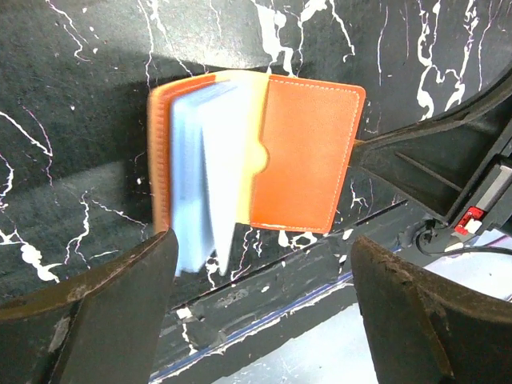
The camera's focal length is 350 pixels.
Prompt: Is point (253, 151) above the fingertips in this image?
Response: Yes.

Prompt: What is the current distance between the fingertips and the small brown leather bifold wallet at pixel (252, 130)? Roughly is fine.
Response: Looks like 9 cm.

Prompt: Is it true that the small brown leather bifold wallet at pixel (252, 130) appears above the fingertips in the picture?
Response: Yes.

